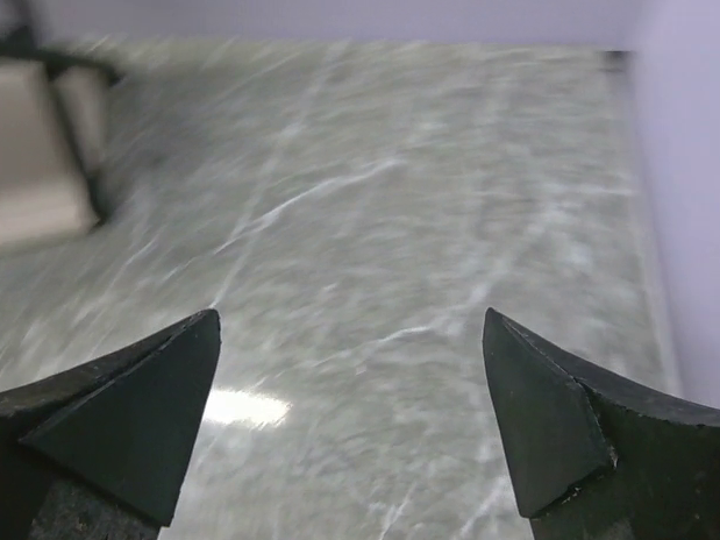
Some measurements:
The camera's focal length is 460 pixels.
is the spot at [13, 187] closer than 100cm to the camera yes
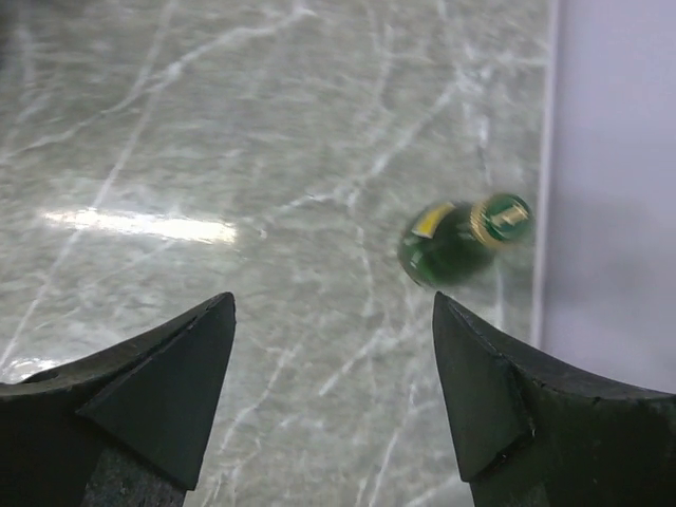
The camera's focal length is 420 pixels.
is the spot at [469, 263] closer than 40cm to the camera yes
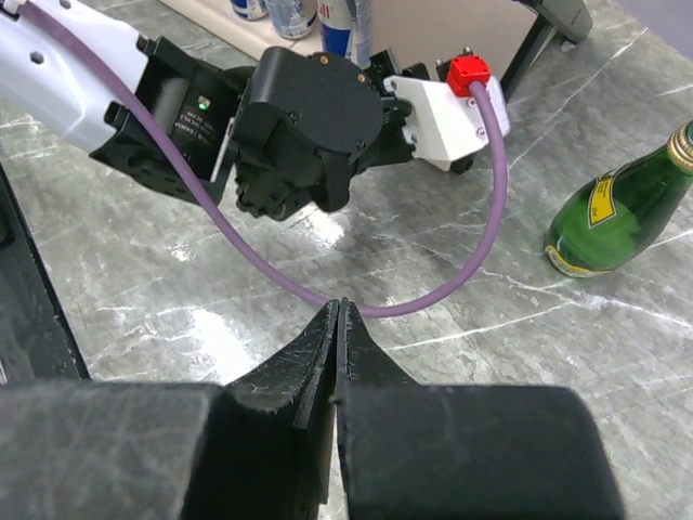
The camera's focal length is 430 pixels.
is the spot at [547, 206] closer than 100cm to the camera yes
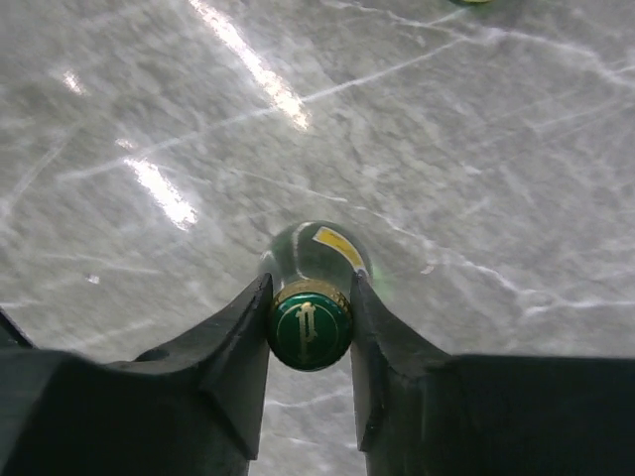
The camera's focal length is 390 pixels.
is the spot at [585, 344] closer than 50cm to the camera yes
